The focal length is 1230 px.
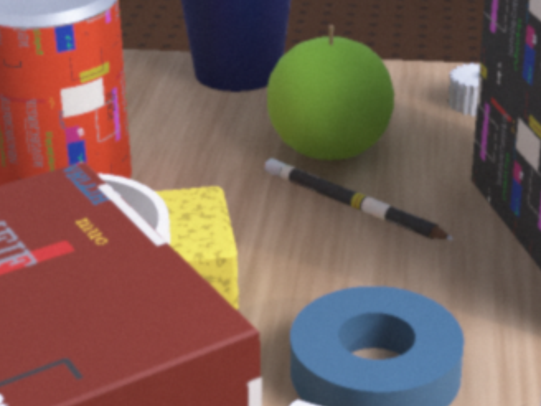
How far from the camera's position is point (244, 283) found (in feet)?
1.887

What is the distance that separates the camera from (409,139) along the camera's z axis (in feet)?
2.281

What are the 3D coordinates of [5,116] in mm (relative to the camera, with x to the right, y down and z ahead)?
(-130, -42, 600)

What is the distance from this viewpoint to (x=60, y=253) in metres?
0.296

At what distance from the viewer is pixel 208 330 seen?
0.882 feet

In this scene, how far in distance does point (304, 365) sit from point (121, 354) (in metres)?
0.236

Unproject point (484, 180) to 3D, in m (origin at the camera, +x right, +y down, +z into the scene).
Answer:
(0.111, -0.012, 0.634)

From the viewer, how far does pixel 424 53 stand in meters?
2.758

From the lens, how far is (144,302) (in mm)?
278

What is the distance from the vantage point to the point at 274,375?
51.7 cm

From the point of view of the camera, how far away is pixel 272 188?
650 millimetres
